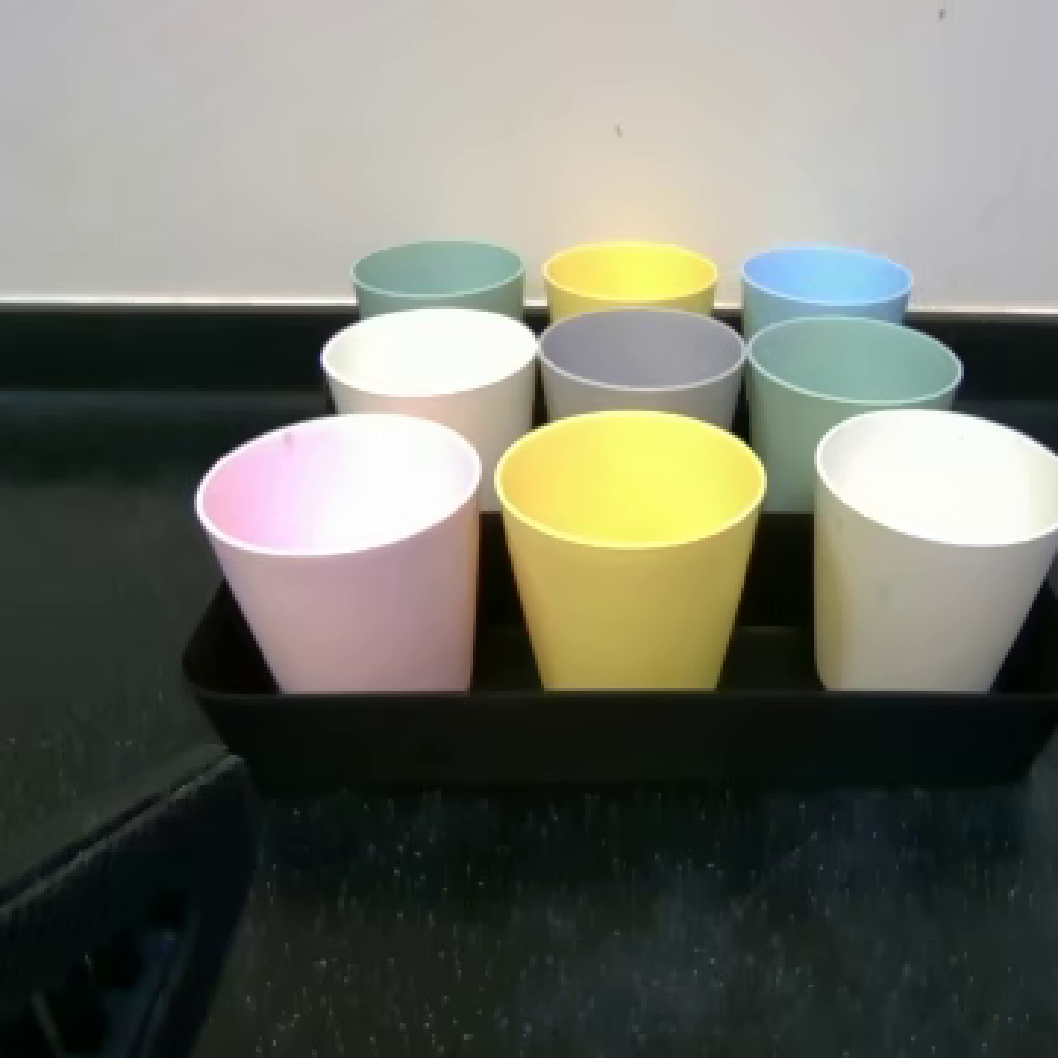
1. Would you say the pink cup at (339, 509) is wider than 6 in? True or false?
false
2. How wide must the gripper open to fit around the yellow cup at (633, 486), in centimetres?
6.3 cm
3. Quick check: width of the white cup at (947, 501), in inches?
2.5 in
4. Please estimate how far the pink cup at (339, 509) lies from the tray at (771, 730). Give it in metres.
0.141 m
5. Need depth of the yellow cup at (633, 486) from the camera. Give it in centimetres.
29.4 cm
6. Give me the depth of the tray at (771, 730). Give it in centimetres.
26.4 cm
